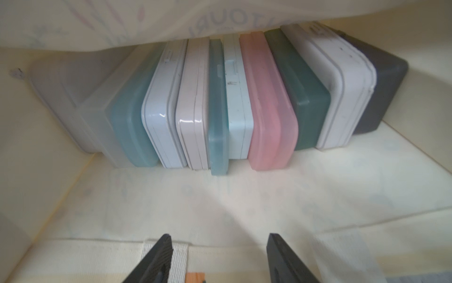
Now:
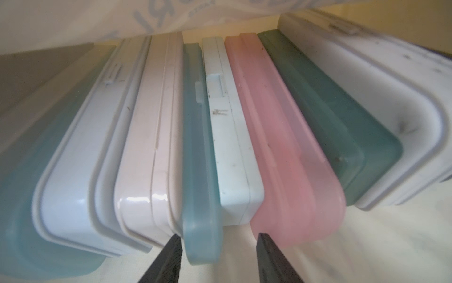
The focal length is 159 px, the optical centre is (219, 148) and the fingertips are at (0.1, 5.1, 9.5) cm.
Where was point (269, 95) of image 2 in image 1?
[265, 73]
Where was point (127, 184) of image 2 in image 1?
[182, 109]
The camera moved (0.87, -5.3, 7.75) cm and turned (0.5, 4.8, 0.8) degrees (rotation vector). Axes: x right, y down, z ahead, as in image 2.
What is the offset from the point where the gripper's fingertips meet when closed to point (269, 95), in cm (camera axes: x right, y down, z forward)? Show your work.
In image 1: (265, 73)
Lens distortion: small, but non-square pixels can throw off triangulation
Estimated depth ≈ 12.7 cm
Right of the camera ≈ 4.0 cm
Down from the camera ≈ -4.0 cm
Offset = (right, down, depth) - fingertips = (4.0, -4.0, 12.7) - (0.1, 5.1, 9.5) = (3.9, -9.1, 3.2) cm
If I closed now, would that point be between the fingertips? no
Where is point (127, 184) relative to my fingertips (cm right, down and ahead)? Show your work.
In image 1: (182, 109)
Lens distortion: small, but non-square pixels can throw off triangulation
Estimated depth ≈ 8.2 cm
Right of the camera ≈ -4.8 cm
Down from the camera ≈ 1.7 cm
Offset = (right, down, depth) - fingertips = (-4.8, 1.7, 8.2) - (0.1, 5.1, 9.5) = (-4.9, -3.4, -1.3) cm
If I closed now, would that point be between the fingertips? no
